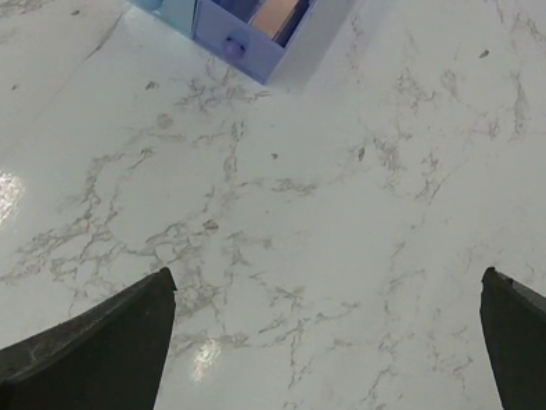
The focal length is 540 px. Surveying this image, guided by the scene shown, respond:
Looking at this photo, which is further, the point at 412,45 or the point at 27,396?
the point at 412,45

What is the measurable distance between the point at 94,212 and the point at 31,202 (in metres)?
0.047

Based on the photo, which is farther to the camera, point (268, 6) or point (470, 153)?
point (470, 153)

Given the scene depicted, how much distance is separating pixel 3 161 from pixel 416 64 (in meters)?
0.370

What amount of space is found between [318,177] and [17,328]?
266mm

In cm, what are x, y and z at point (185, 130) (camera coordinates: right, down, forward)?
(-7.3, -6.3, 46.9)

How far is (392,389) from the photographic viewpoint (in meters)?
0.468

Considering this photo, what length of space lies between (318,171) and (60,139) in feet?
0.698

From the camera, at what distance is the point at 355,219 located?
48.4 centimetres

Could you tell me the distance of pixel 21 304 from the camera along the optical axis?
1.410 ft

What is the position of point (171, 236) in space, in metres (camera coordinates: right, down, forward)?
(-0.082, 0.026, 0.456)

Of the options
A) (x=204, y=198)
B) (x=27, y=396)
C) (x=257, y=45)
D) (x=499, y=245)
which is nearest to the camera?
(x=27, y=396)

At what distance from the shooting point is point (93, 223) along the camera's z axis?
447 mm

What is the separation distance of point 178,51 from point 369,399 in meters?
0.344

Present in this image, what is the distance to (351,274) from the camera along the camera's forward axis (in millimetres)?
477

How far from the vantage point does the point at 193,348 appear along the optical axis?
0.446 meters

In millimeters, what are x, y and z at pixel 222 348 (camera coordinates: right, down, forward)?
(-41, 118, 450)

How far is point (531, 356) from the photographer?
0.106 metres

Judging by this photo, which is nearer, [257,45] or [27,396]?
[27,396]

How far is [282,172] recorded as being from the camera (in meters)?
0.479

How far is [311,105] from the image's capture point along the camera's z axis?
1.615ft

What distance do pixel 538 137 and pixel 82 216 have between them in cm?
43.7

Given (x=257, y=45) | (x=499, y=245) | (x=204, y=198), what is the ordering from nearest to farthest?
(x=257, y=45) → (x=204, y=198) → (x=499, y=245)
